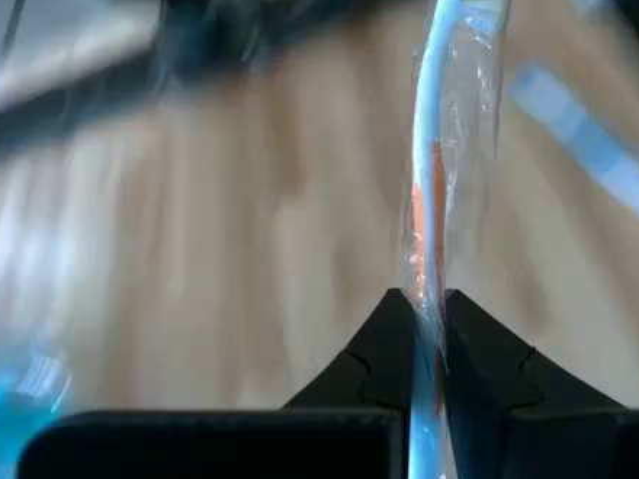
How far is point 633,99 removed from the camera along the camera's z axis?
0.323 m

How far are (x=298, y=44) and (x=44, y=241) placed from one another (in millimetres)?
321

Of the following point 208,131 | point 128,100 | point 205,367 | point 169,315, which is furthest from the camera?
point 128,100

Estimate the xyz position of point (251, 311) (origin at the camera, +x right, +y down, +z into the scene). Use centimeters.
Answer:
(-5.0, 5.5, 37.1)

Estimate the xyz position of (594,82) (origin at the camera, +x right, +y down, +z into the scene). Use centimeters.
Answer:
(21.5, -12.4, 34.2)

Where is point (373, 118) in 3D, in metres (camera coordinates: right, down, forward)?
(0.049, -0.107, 0.411)

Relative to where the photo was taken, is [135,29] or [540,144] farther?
[135,29]

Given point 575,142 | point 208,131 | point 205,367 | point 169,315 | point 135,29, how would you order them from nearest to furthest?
1. point 575,142
2. point 205,367
3. point 169,315
4. point 208,131
5. point 135,29

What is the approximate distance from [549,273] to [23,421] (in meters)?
0.374

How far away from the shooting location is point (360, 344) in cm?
7.7

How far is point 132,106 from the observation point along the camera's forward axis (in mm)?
548

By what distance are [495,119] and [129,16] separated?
497mm

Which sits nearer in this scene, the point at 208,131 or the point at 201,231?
the point at 201,231

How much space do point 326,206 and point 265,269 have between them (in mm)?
70

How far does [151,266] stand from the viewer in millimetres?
430

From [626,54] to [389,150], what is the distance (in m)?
0.202

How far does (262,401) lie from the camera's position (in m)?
0.334

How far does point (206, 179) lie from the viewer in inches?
17.82

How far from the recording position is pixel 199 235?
425 millimetres

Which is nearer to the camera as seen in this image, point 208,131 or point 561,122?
point 561,122

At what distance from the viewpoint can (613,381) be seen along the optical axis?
0.253 meters

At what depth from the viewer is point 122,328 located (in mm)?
411

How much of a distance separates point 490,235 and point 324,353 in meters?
0.143
